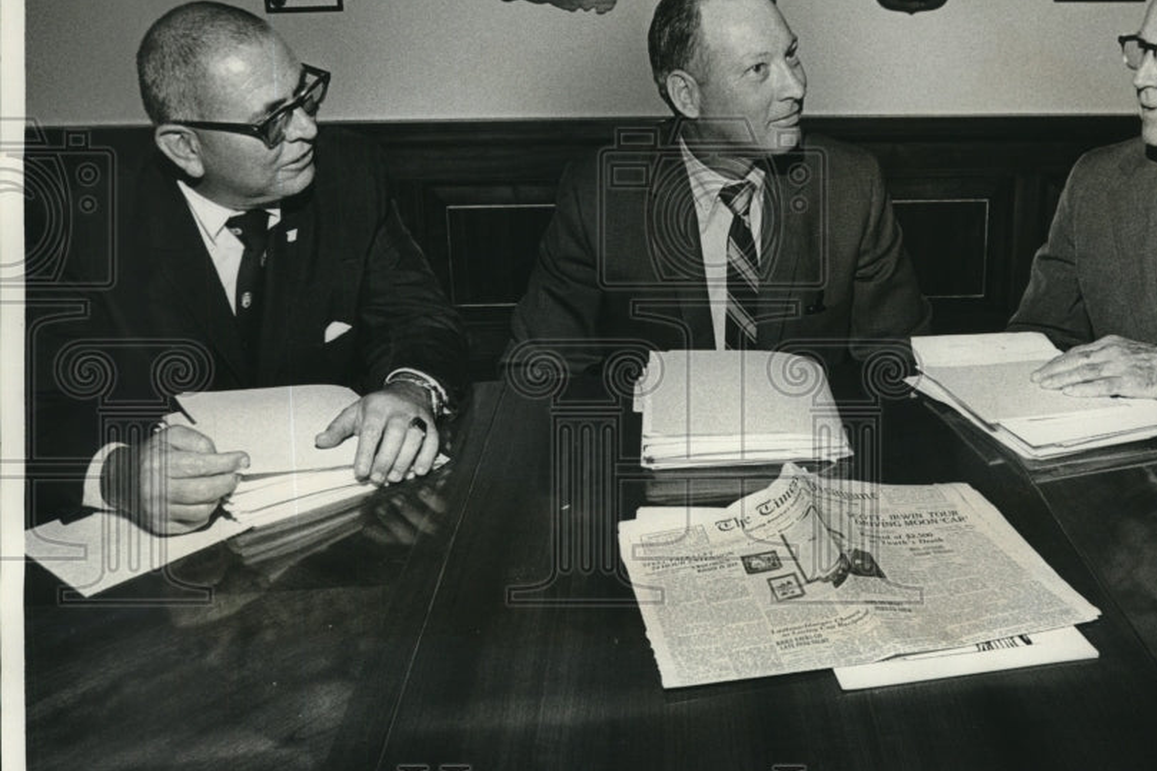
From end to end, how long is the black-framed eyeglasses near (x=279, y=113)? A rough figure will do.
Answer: About 17 centimetres
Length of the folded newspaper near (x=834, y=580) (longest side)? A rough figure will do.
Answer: About 39 centimetres
